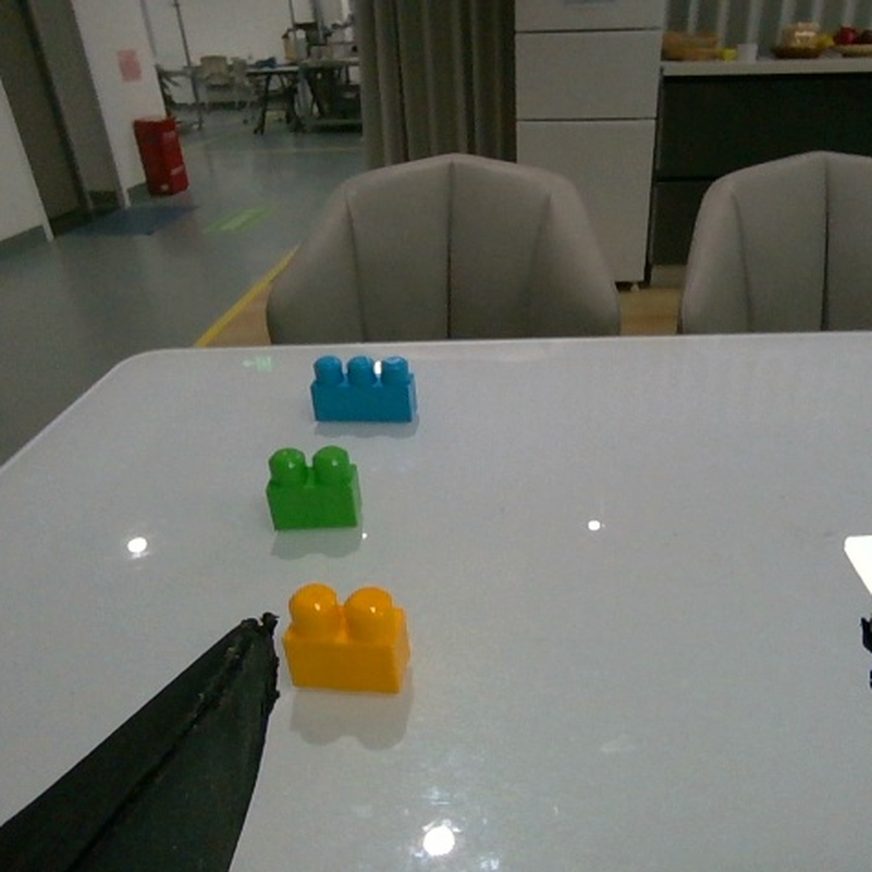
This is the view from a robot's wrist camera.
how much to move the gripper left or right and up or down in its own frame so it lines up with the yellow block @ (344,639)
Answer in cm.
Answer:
left by 8.5, down by 21.7
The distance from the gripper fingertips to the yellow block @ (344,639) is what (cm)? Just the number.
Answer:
31.8
